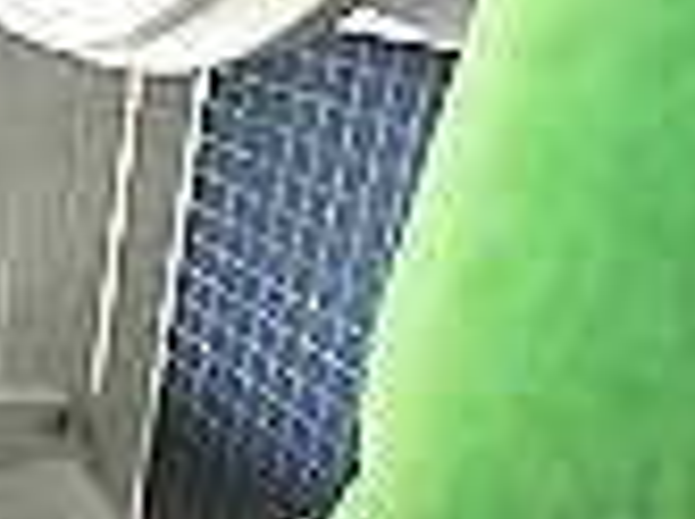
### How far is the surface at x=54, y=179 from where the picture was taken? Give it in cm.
105.0

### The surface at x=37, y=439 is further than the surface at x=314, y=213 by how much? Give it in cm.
17.4

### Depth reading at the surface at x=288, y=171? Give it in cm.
100.3

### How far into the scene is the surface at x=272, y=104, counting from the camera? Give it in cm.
102.0

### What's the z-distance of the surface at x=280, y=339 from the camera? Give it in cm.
103.4

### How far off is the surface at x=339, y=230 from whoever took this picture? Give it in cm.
94.0

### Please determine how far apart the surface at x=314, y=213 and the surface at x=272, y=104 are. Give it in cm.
17.2

